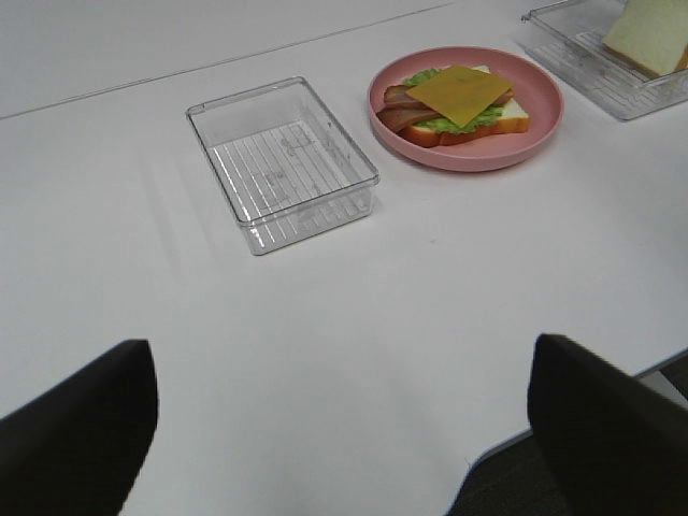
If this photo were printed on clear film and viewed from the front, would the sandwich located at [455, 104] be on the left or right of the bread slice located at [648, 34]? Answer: Left.
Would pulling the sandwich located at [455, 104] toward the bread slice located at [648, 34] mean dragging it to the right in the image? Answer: Yes.
